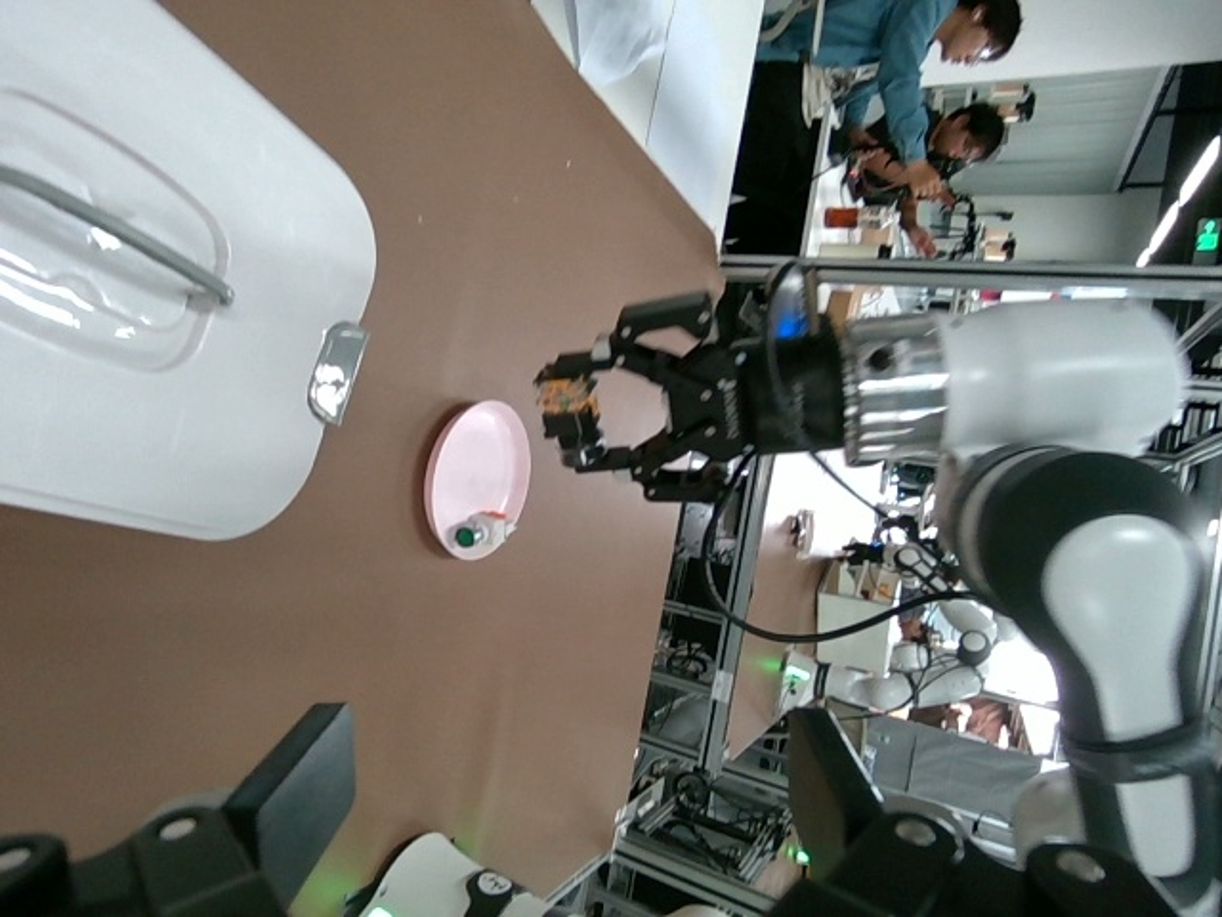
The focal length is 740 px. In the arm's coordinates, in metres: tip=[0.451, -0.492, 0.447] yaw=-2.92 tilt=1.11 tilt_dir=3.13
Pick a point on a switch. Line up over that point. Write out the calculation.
Switch: pixel (562, 394)
Spot straight below the gripper: left of the image
Error right in the image: about 0.351 m
Error up in the image: about -0.003 m
Image right, in the arm's axes = (cos(yaw), sin(yaw)) = (cos(-2.92), sin(-2.92)) = (-0.976, -0.220)
Image up, in the arm's axes = (-sin(yaw), cos(yaw)) = (0.220, -0.976)
Move = error right * image right + error up * image up = 0.351 * (-0.976, -0.220) + (-0.003) * (0.220, -0.976) = (-0.343, -0.074) m
Target = tip + move = (0.451, -0.492) + (-0.343, -0.074) = (0.108, -0.566) m
Distance to move = sqrt((-0.343)^2 + (-0.074)^2) = 0.351 m
Lined up before the move (within 0.02 m)? 0.351 >= 0.02, so no
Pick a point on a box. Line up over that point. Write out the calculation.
Box: pixel (172, 383)
Spot straight below the gripper: left of the image
Error right in the image: about 0.108 m
Error up in the image: about 0.042 m
Image right, in the arm's axes = (cos(yaw), sin(yaw)) = (cos(-2.92), sin(-2.92)) = (-0.976, -0.220)
Image up, in the arm's axes = (-sin(yaw), cos(yaw)) = (0.220, -0.976)
Move = error right * image right + error up * image up = 0.108 * (-0.976, -0.220) + 0.042 * (0.220, -0.976) = (-0.096, -0.065) m
Target = tip + move = (0.451, -0.492) + (-0.096, -0.065) = (0.355, -0.557) m
Distance to move = sqrt((-0.096)^2 + (-0.065)^2) = 0.116 m
Lined up before the move (within 0.02 m)? 0.116 >= 0.02, so no
